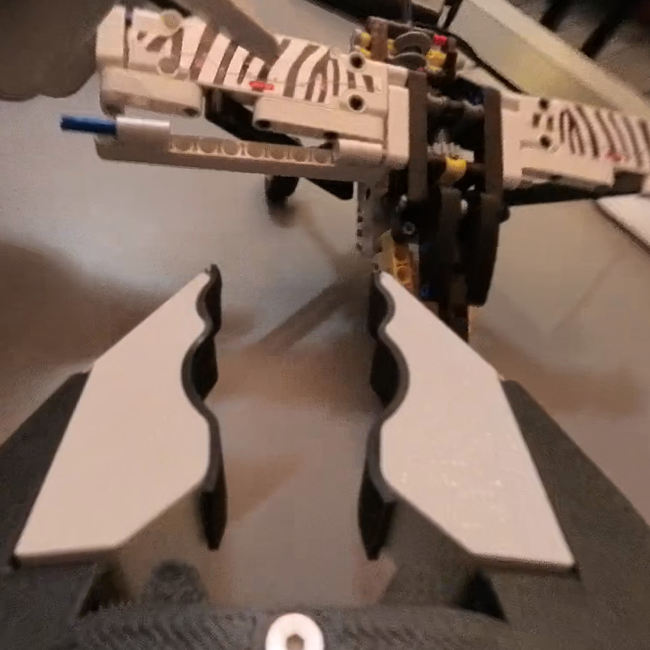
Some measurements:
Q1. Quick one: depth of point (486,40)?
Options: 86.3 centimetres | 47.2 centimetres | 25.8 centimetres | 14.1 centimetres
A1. 47.2 centimetres

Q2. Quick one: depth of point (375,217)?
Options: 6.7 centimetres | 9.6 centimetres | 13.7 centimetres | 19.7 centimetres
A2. 19.7 centimetres

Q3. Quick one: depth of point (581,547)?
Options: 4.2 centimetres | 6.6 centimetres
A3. 6.6 centimetres

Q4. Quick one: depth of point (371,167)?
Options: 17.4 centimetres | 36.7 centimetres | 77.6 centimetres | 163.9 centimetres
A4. 17.4 centimetres

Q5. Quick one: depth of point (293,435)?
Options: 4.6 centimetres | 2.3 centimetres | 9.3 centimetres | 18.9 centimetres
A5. 18.9 centimetres

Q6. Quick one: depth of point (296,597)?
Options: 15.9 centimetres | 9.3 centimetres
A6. 15.9 centimetres

